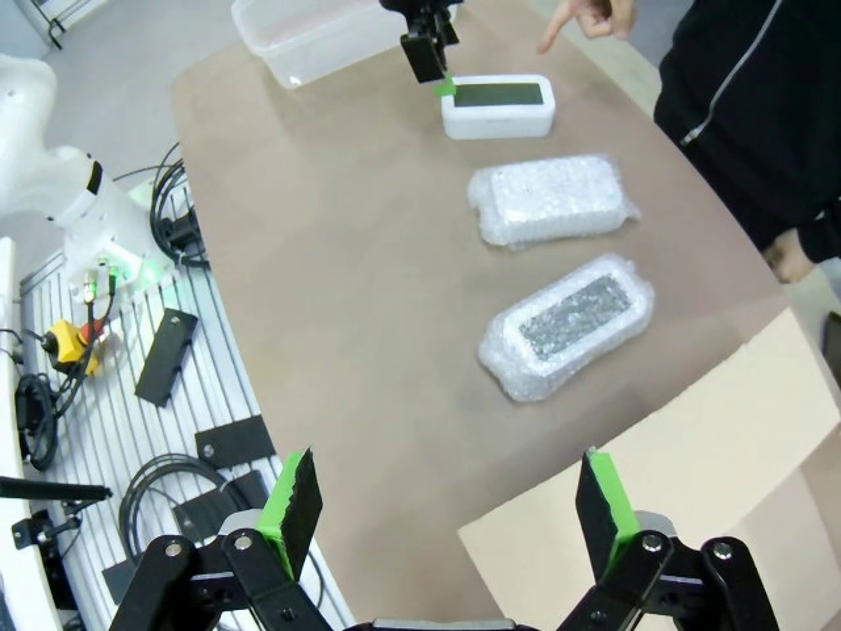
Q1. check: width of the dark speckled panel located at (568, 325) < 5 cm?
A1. Yes.

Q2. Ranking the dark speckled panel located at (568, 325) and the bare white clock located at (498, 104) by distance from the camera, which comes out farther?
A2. The bare white clock.

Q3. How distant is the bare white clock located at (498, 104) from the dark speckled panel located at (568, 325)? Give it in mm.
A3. 284 mm.

